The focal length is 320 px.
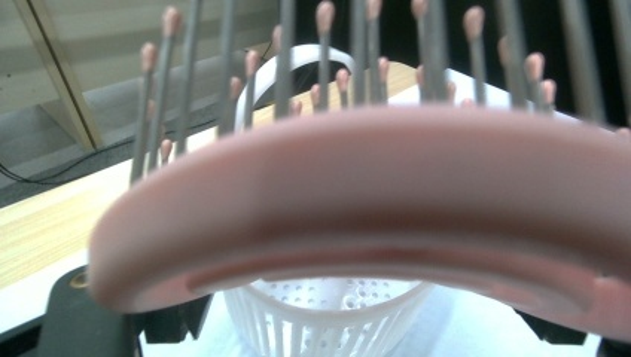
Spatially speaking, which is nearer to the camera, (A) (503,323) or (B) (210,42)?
(A) (503,323)

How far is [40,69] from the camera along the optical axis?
1.006 metres

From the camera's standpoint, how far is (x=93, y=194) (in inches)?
10.79

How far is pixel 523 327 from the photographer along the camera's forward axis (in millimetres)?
202

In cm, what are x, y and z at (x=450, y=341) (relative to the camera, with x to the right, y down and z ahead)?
(8.1, 9.8, 19.1)

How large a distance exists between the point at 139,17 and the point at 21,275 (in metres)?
1.192

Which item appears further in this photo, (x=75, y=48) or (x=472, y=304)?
(x=75, y=48)

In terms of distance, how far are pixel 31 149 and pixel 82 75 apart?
38.1cm

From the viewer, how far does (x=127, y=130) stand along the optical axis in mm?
1352

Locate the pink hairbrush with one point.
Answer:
[372, 216]

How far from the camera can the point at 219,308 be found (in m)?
0.190

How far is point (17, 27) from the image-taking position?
92.0 centimetres

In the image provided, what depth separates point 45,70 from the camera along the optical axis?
101.6 cm

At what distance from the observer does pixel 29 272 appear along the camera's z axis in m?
0.215

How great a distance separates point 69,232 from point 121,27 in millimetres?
1140

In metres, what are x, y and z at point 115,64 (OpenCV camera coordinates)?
(-0.720, -0.410, 1.157)

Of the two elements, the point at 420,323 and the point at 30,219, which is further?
the point at 30,219

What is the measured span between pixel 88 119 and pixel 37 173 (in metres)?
0.251
